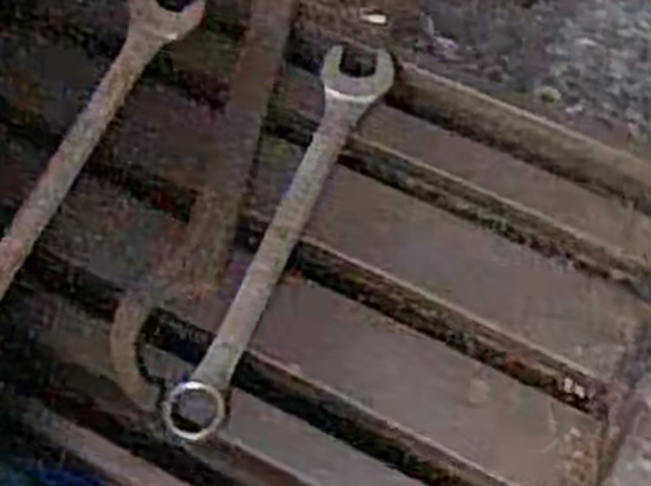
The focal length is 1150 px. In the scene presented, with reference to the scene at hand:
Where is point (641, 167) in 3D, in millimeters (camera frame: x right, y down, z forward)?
(156, -37, 568)

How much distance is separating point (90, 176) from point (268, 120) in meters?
0.096

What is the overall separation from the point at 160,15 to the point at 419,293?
207 mm

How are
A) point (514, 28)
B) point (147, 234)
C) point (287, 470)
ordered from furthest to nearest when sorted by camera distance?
point (514, 28), point (147, 234), point (287, 470)

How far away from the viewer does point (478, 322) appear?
544mm

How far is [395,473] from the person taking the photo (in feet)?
1.681

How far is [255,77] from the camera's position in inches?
23.83

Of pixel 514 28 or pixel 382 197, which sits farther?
pixel 514 28

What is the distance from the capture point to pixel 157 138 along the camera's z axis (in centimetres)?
59.1

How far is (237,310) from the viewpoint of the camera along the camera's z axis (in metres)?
0.549

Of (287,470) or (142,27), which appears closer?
(287,470)

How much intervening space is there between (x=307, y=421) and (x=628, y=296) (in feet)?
0.534

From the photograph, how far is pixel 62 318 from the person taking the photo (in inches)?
21.46

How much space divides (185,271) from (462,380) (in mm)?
144

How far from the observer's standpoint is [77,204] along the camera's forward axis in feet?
1.883

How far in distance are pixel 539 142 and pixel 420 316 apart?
110 mm

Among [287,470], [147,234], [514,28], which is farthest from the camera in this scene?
[514,28]

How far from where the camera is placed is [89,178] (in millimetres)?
580

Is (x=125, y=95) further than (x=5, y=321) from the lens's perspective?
Yes

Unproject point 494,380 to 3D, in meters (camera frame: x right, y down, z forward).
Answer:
(0.078, 0.064, 0.529)

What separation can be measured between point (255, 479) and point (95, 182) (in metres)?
0.174

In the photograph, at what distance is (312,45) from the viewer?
0.610 meters

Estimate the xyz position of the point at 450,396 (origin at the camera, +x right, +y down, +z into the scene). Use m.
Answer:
(0.058, 0.071, 0.529)
